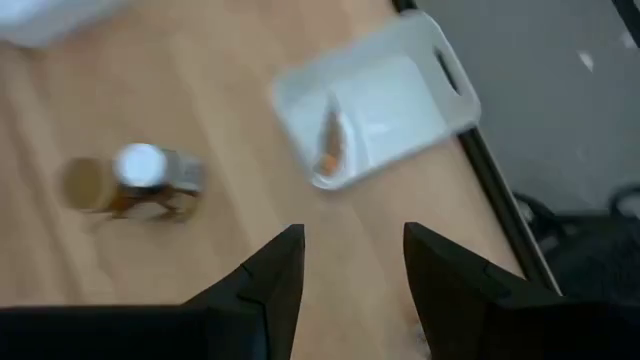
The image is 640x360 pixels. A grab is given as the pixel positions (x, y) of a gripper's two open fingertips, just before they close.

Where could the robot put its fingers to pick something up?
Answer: [[118, 152], [123, 226]]

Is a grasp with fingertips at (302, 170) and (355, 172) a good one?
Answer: Yes

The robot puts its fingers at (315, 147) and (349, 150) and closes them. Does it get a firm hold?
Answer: Yes

